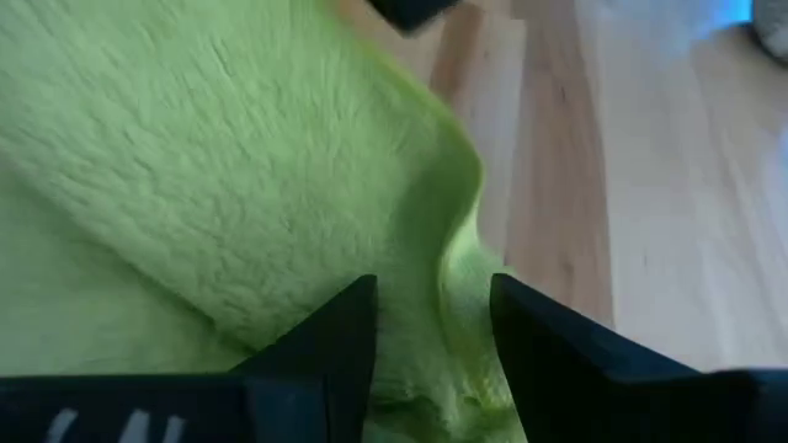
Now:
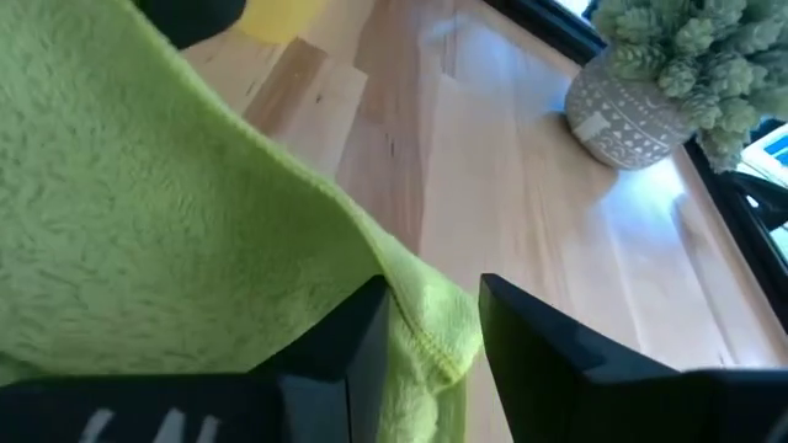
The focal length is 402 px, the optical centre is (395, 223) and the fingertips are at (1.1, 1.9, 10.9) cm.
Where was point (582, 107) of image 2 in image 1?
[781, 10]
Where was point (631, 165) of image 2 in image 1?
out of view
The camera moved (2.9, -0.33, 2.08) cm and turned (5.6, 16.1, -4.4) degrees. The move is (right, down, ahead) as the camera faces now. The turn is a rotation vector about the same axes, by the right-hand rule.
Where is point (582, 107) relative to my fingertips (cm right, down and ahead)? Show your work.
Same point in image 1: (781, 10)
Lens distortion: small
With the camera's turn undone = (781, 10) rotated by (-5.6, -16.1, 4.4) degrees = (607, 111)
Shift in x = 607 - 582 = 25 px
Pixels from centre = 607 - 395 = 212 px
Depth = (focal length * move right - pixels from centre * move ahead) / shift = (402 * 2.9 - 212 * 2.08) / 25 = (1165.8 - 440.96) / 25 = 724.84 / 25 = 29.0 cm
Right of the camera = (x - centre x) * depth / focal length = (582 - 395) * 29.0 / 402 = 13.5 cm
Down from the camera = (y - centre y) * depth / focal length = (107 - 223) * 29.0 / 402 = -8.4 cm
From the fingertips = (right, down, depth) - fingertips = (13.5, -8.4, 29.0) - (1.1, 1.9, 10.9) = (12.4, -10.3, 18.1) cm
Between the fingers? no
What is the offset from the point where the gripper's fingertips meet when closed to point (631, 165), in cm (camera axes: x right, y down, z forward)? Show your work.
Same point in image 1: out of view, so can't triangulate
Estimated depth ~ 29.8 cm
Right of the camera = (x - centre x) * depth / focal length = (631 - 395) * 29.8 / 402 = 17.5 cm
Down from the camera = (y - centre y) * depth / focal length = (165 - 223) * 29.8 / 402 = -4.3 cm
From the fingertips = (right, down, depth) - fingertips = (17.5, -4.3, 29.8) - (1.1, 1.9, 10.9) = (16.4, -6.2, 18.9) cm
Between the fingers? no
